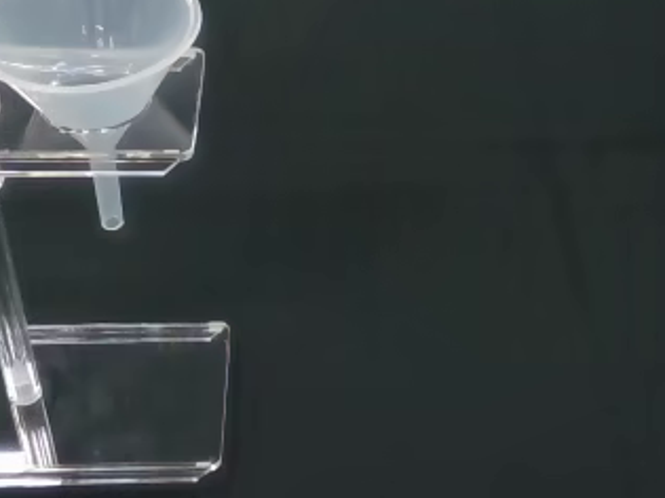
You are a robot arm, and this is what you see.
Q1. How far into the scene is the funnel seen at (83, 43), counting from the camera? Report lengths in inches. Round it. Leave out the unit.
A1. 21

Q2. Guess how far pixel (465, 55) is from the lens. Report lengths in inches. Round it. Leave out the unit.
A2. 35

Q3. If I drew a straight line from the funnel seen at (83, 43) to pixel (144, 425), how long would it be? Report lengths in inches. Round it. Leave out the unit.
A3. 8

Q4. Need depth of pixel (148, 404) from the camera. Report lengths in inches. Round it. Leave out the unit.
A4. 25

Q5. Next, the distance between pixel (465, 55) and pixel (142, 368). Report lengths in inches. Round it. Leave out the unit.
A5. 14

